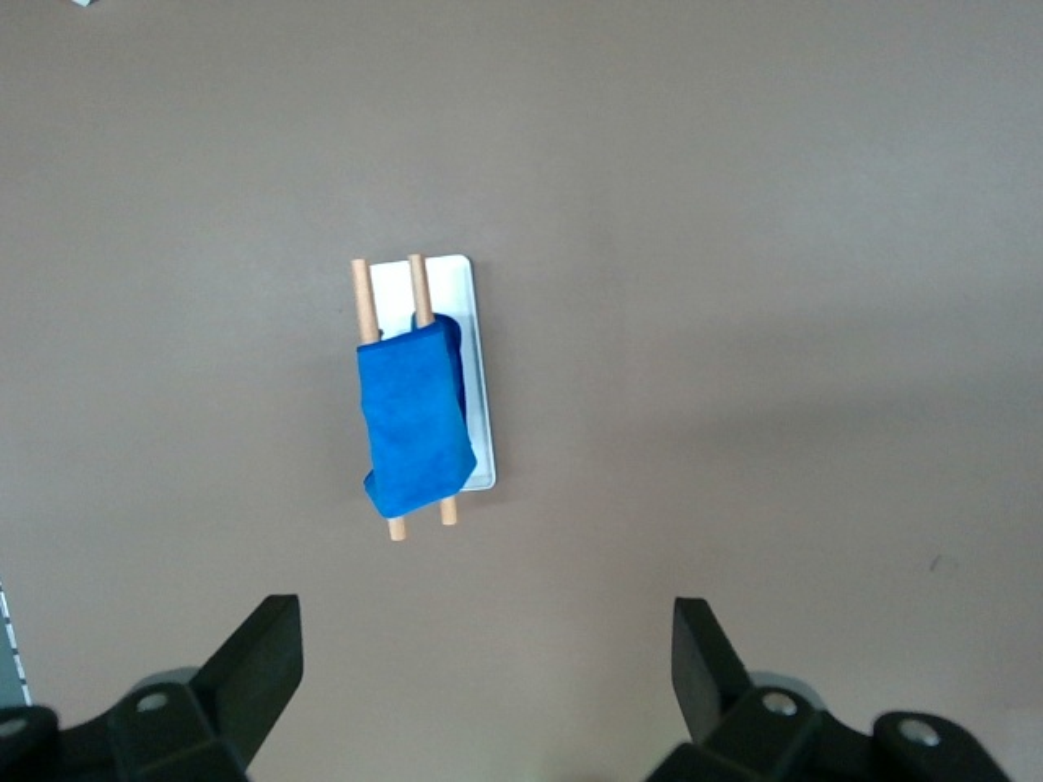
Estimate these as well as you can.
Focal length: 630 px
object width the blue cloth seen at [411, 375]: 0.08 m
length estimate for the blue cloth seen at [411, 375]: 0.15 m
